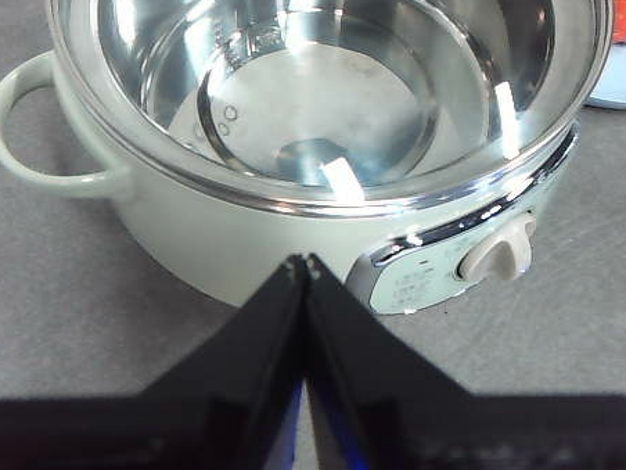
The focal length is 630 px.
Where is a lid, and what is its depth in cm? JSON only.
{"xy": [281, 85], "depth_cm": 35.9}
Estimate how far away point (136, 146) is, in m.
0.227
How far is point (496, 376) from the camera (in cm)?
32.0
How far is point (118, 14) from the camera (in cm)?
29.3
